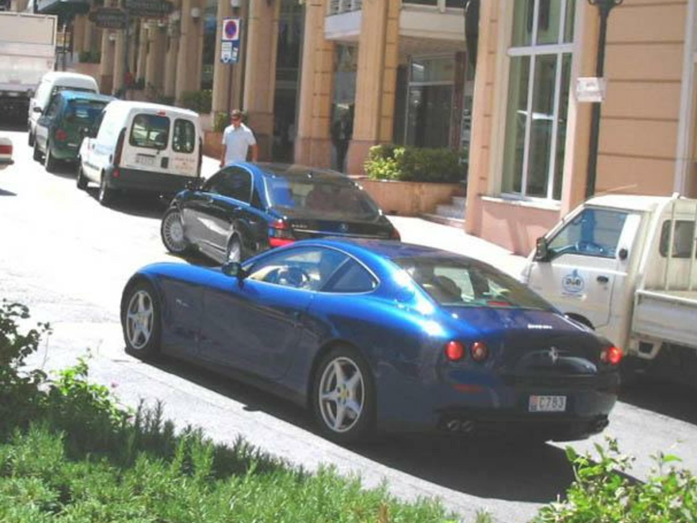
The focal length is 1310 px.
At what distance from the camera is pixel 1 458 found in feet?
20.5

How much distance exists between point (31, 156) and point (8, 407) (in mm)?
27173

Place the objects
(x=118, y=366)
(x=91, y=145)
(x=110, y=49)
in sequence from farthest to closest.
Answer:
(x=110, y=49) → (x=91, y=145) → (x=118, y=366)

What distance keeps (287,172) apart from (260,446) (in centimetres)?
941

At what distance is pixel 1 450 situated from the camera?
6.32 m

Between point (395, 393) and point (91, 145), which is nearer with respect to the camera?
point (395, 393)

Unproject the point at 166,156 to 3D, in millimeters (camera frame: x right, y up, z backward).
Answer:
(-3334, 1923, -24005)

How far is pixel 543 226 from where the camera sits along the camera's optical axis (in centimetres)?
2079

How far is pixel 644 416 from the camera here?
11350 millimetres

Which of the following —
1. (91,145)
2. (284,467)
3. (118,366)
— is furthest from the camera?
(91,145)

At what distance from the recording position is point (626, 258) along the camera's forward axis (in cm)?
1165

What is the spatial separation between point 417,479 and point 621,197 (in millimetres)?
4818

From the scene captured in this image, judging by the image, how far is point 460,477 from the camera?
850cm

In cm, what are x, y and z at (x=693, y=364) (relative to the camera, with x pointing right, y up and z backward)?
(295, -88, -1110)

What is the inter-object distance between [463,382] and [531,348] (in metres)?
0.55

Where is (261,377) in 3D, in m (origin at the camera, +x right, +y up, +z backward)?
(-0.64, -0.86, -9.71)

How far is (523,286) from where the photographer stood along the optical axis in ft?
32.0

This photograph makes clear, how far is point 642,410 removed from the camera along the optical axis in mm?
11653

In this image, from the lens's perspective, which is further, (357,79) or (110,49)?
(110,49)

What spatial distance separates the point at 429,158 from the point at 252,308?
16.3 metres

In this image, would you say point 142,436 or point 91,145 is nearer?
point 142,436

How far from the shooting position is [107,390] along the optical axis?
25.6 ft

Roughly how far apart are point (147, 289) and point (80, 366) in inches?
132
